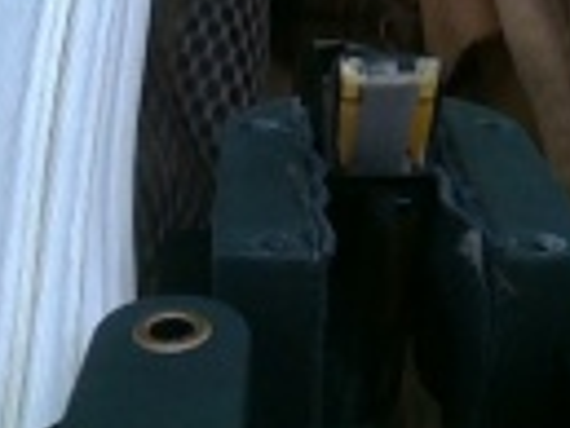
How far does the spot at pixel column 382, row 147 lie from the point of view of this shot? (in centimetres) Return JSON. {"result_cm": 9.6}
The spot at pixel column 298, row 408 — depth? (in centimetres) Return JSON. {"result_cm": 8.1}
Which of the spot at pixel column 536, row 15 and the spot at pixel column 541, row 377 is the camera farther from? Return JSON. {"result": "spot at pixel column 536, row 15"}
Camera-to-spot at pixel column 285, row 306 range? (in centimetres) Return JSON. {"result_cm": 7.8}
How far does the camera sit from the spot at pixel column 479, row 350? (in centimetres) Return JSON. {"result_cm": 8.0}
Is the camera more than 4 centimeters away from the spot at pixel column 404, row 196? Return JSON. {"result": true}
